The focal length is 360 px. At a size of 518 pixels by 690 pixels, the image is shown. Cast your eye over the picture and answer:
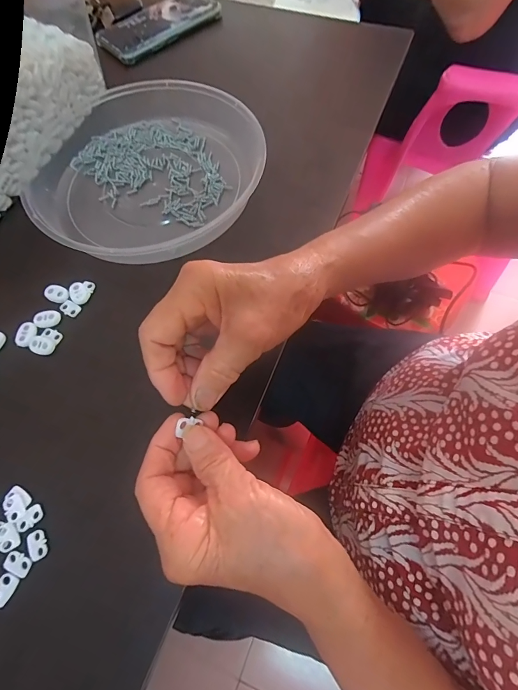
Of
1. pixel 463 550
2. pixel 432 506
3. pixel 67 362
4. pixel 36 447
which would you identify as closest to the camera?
pixel 463 550

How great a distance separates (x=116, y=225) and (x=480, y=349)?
0.344 metres

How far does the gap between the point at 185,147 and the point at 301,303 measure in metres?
0.298

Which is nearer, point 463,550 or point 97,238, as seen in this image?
point 463,550

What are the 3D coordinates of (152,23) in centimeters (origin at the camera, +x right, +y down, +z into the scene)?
(-14.7, -44.5, 50.2)

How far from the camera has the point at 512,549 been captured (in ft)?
0.617

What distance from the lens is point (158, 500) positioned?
18.4 cm

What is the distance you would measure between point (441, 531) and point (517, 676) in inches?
2.82

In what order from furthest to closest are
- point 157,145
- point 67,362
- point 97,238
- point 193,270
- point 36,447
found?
1. point 157,145
2. point 97,238
3. point 67,362
4. point 36,447
5. point 193,270

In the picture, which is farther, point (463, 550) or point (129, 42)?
point (129, 42)

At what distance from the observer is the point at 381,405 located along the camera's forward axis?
34.6cm

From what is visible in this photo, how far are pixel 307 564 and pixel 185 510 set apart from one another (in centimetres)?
6.4

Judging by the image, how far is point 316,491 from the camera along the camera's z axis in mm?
485

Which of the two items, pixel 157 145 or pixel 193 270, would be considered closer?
pixel 193 270

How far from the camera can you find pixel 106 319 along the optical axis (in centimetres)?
33.2

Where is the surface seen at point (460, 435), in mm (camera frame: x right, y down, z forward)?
(136, 61, 244)

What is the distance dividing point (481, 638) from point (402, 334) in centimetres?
33.4

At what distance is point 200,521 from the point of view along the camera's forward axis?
18.0 centimetres

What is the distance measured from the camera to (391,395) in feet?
1.123

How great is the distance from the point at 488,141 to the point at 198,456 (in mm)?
893

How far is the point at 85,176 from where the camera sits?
1.302 ft

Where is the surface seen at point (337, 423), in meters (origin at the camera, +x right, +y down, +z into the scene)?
(0.107, 0.106, 0.492)

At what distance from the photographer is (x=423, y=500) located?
0.250m
